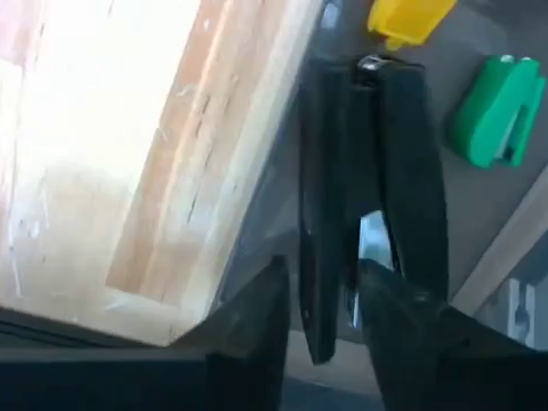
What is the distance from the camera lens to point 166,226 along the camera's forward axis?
0.17 m

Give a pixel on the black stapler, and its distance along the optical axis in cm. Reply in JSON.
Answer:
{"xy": [402, 171], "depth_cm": 10.3}

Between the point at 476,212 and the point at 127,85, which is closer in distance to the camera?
the point at 127,85

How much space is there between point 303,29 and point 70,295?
0.16 m

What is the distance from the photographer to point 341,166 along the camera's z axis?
0.10 m

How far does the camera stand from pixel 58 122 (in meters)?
0.15

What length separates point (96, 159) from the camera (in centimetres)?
15.4

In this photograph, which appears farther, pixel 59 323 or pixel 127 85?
pixel 59 323

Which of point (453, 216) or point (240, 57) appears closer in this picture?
point (240, 57)

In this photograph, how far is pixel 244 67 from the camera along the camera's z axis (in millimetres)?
143

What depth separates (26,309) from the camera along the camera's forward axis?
0.19 m

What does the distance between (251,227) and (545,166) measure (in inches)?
5.80

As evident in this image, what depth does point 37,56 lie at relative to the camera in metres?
0.13

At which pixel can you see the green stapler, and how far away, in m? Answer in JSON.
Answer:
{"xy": [498, 109], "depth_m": 0.142}

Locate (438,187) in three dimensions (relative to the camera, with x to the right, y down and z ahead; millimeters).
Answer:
(50, -5, 108)

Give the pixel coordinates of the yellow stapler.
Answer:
[408,17]

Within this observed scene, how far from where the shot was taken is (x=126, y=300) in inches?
7.48

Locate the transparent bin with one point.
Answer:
(493, 239)

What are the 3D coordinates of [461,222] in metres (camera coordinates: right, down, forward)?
(0.097, 0.009, 0.185)

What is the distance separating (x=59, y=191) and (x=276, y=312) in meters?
0.12

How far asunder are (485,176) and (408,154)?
97mm
